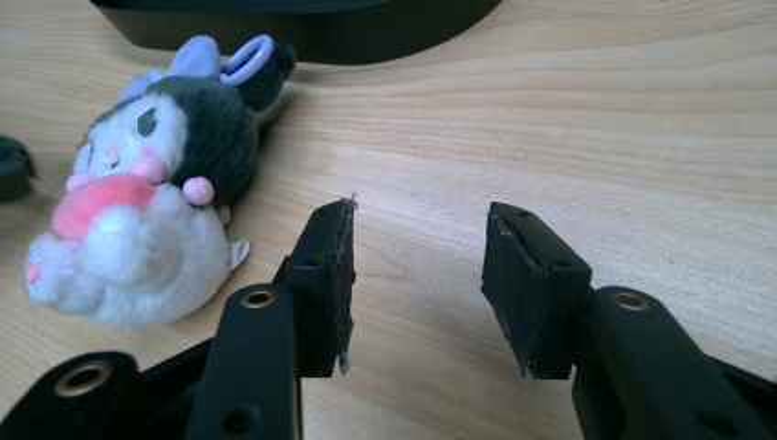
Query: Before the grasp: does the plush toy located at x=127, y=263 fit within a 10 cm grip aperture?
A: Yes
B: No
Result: A
